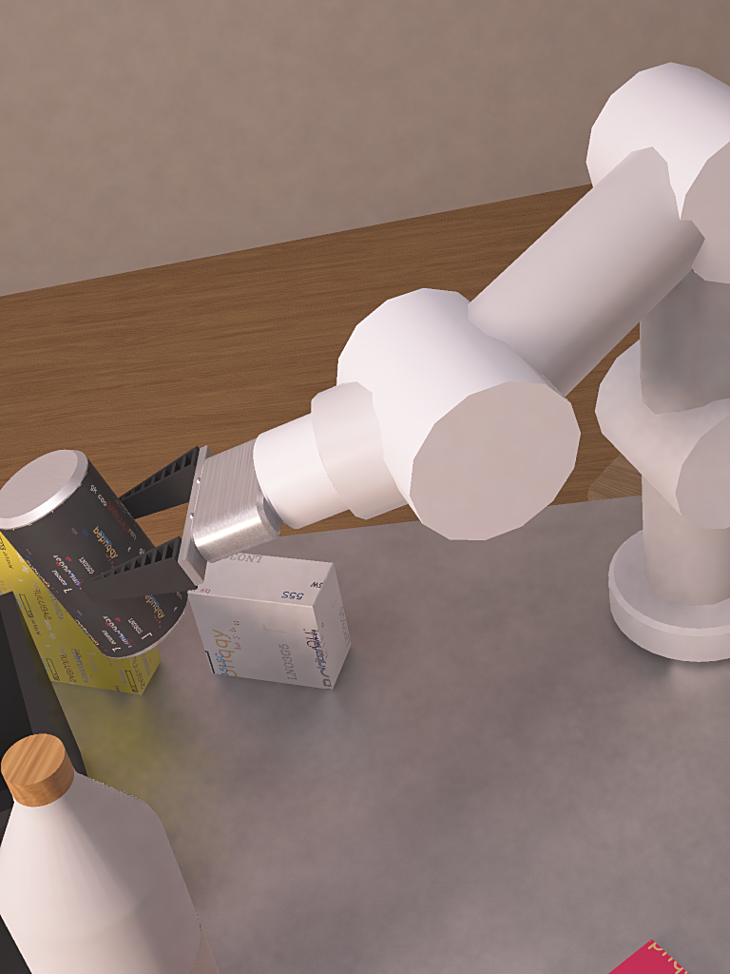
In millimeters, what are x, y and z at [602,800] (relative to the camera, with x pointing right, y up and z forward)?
(163, -215, 956)

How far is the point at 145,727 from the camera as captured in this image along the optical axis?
107.0cm

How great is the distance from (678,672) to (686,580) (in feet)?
0.231

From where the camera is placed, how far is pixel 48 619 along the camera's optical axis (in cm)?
107.0

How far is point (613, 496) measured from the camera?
1.764m

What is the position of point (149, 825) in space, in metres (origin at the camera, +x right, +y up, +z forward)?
(-0.106, -0.167, 0.688)

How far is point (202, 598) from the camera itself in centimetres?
104.7

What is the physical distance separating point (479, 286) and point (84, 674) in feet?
6.917

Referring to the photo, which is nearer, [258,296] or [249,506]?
[249,506]

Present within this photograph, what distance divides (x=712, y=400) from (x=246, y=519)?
33.6cm

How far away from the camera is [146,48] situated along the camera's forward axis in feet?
9.937

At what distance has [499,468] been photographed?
2.427 feet

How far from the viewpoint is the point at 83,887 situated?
65.3 cm

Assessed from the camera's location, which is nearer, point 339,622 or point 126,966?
point 126,966

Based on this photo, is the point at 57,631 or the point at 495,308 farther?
the point at 57,631

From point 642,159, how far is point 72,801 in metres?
0.483

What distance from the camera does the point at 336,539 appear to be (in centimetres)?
120.7
